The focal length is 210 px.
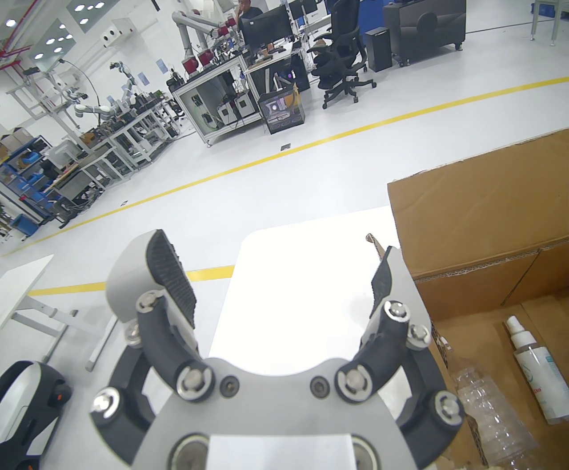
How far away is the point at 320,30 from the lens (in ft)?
13.256

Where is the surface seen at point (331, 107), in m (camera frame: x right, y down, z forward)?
(0.669, -1.592, 2.575)

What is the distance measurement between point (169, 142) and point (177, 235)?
365.0cm

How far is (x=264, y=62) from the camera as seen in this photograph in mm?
2378

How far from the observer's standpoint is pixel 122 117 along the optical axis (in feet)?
13.091

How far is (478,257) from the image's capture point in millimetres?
238

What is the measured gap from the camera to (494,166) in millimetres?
206

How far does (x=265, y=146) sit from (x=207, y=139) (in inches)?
48.47

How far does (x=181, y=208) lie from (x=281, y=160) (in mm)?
1225

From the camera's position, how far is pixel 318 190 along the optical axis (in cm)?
165.5

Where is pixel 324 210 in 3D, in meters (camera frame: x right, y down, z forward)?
(0.334, -0.185, 1.494)

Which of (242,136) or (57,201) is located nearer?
(242,136)

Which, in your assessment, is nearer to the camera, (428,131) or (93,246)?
(428,131)

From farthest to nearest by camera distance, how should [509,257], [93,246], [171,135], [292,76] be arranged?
[171,135] → [292,76] → [93,246] → [509,257]

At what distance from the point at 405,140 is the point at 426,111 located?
1.611ft

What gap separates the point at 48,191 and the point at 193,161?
329.5cm

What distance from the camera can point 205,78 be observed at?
2738 mm

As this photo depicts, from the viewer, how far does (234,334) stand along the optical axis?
0.480m

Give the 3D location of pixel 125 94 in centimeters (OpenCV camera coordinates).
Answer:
(-310.9, -290.6, 410.1)

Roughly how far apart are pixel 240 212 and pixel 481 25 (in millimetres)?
4765

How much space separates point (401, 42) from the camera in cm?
244.1

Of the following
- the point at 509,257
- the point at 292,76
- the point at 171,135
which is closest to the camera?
the point at 509,257

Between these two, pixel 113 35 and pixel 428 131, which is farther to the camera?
pixel 113 35
